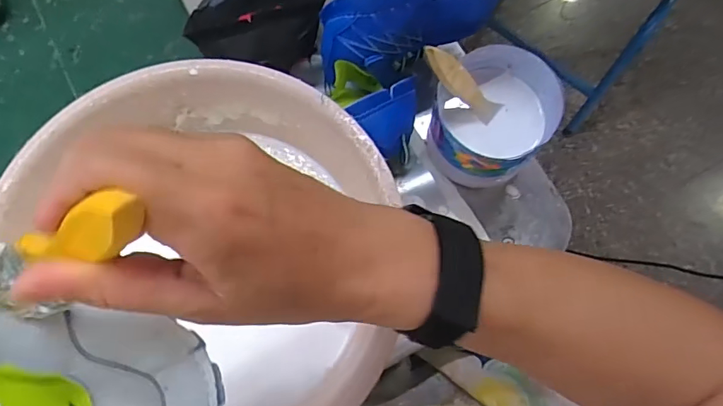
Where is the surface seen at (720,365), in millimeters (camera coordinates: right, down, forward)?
(168, 76, 235)

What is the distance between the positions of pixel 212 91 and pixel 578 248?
46.14 inches

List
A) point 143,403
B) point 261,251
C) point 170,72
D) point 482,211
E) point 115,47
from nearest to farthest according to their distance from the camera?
point 261,251
point 143,403
point 170,72
point 482,211
point 115,47

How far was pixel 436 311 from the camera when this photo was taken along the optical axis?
0.215m

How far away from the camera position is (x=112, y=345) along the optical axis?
0.274 m

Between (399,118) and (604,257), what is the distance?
3.352 feet

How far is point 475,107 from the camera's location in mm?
458

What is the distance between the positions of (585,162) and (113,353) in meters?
1.285

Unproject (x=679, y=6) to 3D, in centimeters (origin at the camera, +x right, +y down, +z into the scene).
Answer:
(95.2, -58.9, 150.3)

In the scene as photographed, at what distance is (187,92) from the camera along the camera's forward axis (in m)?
0.420

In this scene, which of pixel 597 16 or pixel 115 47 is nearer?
pixel 115 47

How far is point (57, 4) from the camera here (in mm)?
599

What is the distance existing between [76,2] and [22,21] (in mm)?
66

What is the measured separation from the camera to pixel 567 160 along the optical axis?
1323mm

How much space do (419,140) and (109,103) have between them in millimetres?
288

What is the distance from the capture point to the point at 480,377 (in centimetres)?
47.2

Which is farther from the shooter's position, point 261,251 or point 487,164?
point 487,164

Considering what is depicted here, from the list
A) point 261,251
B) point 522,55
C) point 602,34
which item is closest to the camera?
point 261,251

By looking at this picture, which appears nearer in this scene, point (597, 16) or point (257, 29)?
point (257, 29)

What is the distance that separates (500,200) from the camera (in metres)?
0.504

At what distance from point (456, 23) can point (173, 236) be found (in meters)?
0.362

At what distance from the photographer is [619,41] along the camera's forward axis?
1.415 metres

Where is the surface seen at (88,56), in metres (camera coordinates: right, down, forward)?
(-0.316, -0.169, 0.580)
